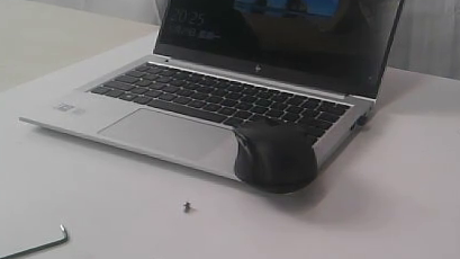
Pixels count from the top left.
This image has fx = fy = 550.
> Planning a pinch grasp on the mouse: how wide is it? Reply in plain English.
Maybe 0.065 m.
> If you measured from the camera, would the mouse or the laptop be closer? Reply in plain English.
Looks like the mouse.
